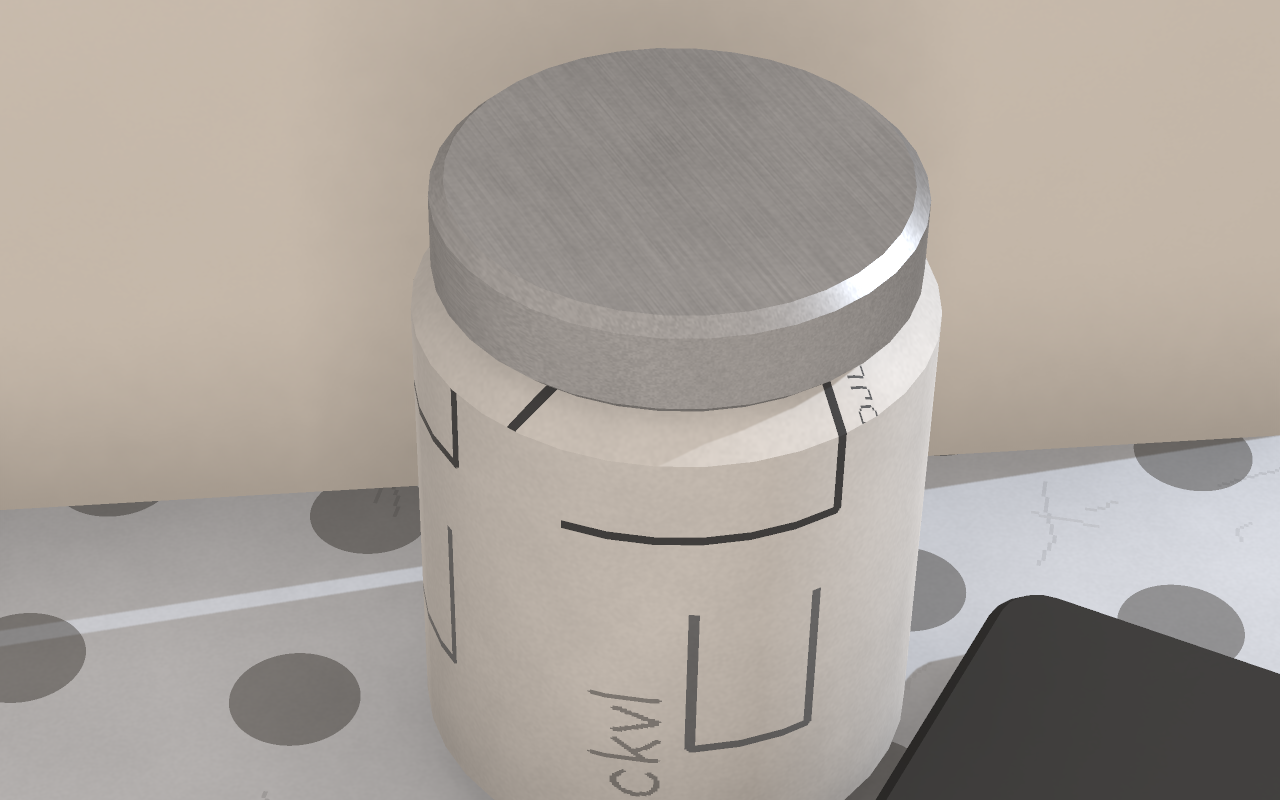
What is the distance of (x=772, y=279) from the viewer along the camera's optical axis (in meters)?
0.354

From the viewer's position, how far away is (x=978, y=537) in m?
0.463

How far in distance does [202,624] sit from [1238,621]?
16.2 centimetres

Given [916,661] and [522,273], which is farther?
[916,661]

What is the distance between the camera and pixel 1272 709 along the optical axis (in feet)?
1.367

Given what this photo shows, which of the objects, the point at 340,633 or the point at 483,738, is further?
the point at 340,633

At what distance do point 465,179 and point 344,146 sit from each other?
6.3 cm

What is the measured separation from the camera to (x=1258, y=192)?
1.484 ft

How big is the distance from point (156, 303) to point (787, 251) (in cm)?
12.6

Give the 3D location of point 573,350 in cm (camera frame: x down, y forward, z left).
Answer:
(-0.6, 35.2, 0.8)

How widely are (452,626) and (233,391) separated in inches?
3.03

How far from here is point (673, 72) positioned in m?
0.391

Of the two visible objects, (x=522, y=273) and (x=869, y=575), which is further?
(x=869, y=575)

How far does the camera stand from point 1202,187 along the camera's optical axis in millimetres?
450

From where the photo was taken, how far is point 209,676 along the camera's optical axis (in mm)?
436

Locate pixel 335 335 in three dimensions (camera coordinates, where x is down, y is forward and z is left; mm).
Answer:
(-10, 450, 48)

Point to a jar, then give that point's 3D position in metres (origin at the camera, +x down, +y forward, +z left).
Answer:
[672, 430], at (0.004, 0.357, -0.004)

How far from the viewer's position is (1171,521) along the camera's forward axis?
1.533 ft
